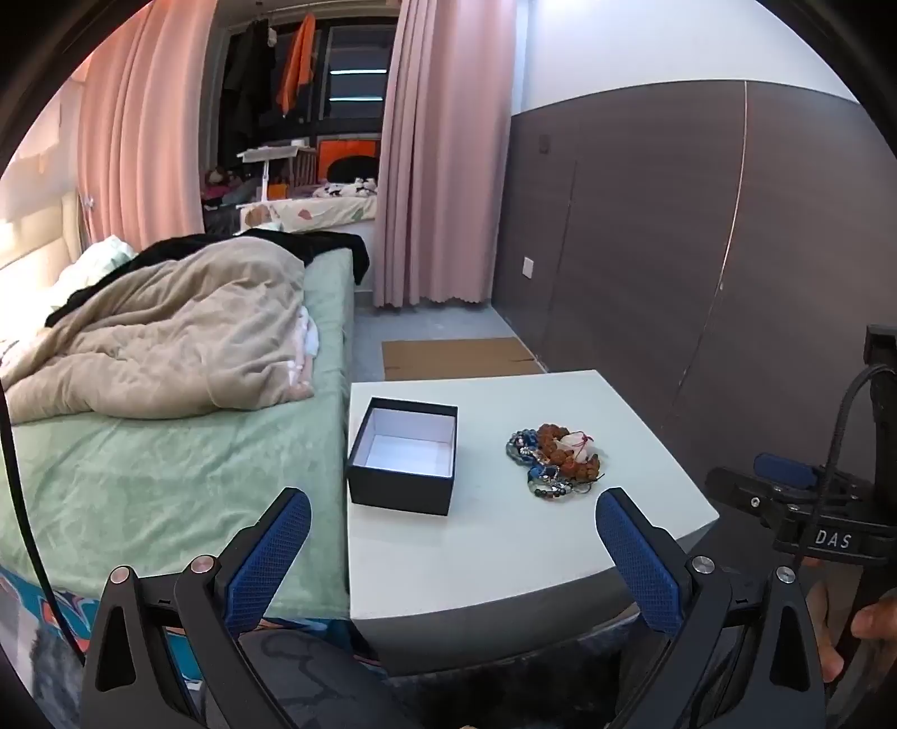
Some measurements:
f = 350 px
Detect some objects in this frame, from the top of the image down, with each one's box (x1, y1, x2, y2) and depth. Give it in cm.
1. pink curtain: [373, 0, 516, 306], 135.5 cm
2. black cloth: [45, 228, 370, 327], 117.4 cm
3. black open box: [348, 398, 457, 516], 41.0 cm

